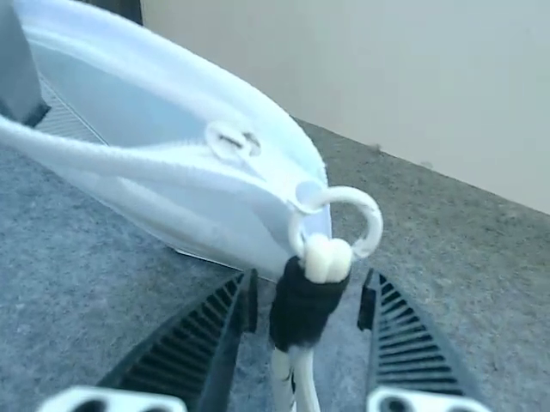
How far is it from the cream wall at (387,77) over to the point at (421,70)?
about 3.8 centimetres

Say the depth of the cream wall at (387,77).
about 41.9 centimetres

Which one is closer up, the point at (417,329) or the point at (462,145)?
the point at (417,329)

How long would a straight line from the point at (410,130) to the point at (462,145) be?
about 5.6 centimetres

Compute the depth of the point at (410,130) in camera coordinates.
about 42.7 centimetres

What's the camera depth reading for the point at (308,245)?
about 10.8 centimetres

